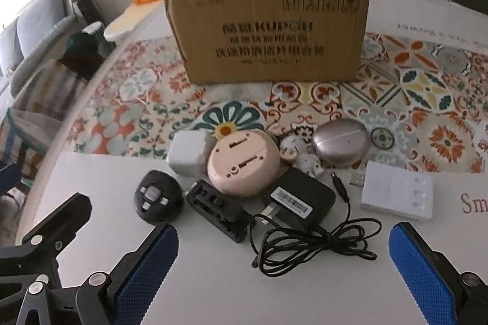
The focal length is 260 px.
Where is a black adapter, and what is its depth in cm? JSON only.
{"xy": [300, 200], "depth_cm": 21.2}
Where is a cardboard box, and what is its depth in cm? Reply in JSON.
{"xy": [259, 16], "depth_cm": 25.3}
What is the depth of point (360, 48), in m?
0.284
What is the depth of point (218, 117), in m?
0.311
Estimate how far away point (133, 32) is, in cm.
49.0
